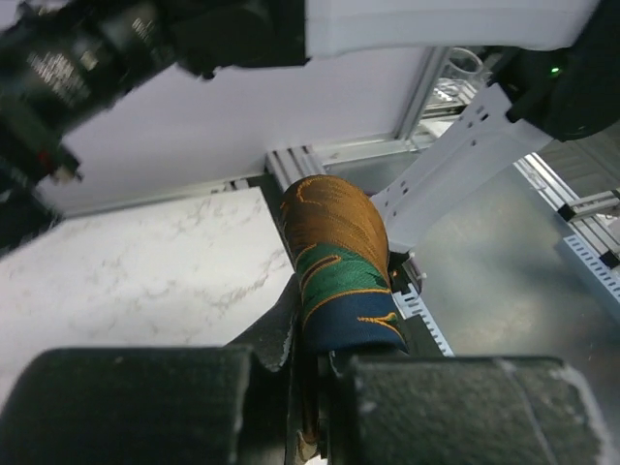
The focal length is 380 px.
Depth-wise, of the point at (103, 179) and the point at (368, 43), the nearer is the point at (368, 43).
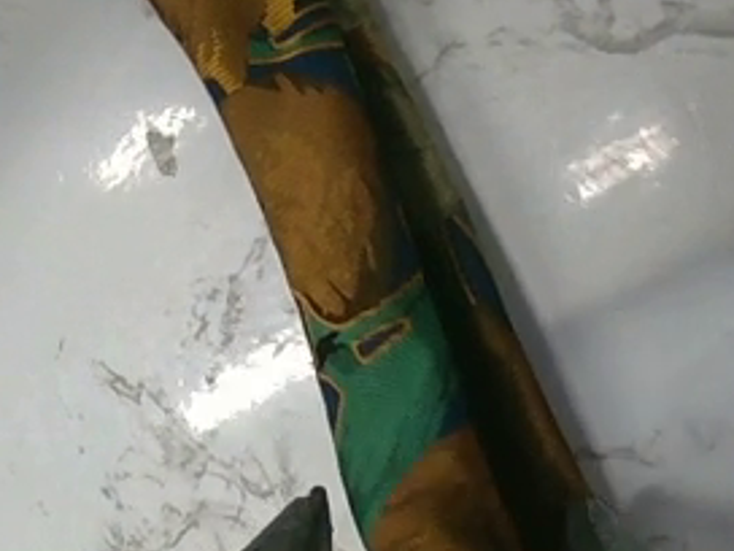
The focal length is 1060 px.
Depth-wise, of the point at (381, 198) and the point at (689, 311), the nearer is the point at (689, 311).
